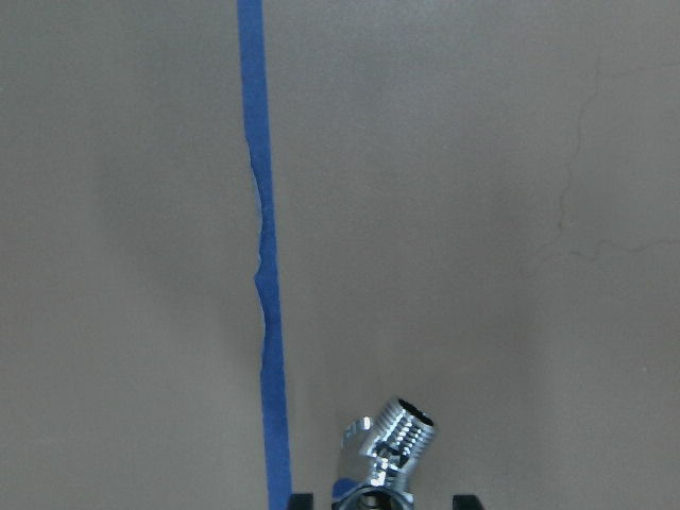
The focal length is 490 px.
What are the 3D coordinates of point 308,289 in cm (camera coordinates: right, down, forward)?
(-1.3, 1.5, 19.8)

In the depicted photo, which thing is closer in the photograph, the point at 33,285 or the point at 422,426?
the point at 422,426

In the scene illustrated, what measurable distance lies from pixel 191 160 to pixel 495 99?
12.5 centimetres

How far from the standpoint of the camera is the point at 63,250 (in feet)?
0.66

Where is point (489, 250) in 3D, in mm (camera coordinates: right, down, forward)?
(60, -1, 197)

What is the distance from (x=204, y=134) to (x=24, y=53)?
8.1 cm

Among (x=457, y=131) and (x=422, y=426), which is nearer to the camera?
(x=422, y=426)

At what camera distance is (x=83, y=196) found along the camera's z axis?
7.84 inches

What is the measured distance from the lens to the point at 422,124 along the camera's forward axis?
196 mm

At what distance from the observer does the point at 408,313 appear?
0.650 feet

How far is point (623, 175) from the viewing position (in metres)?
0.20

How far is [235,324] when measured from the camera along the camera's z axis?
0.20 metres

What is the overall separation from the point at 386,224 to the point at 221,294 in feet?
0.24

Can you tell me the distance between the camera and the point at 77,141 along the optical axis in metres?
0.20

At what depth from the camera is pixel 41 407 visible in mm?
201

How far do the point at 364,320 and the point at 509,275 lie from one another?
61mm

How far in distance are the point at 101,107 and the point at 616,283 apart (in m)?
0.22

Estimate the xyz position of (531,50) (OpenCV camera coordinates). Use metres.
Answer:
(0.076, -0.081, 0.195)

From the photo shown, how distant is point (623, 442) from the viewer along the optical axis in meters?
0.20

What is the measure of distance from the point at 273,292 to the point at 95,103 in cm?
10.5

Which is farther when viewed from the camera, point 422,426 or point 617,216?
point 617,216
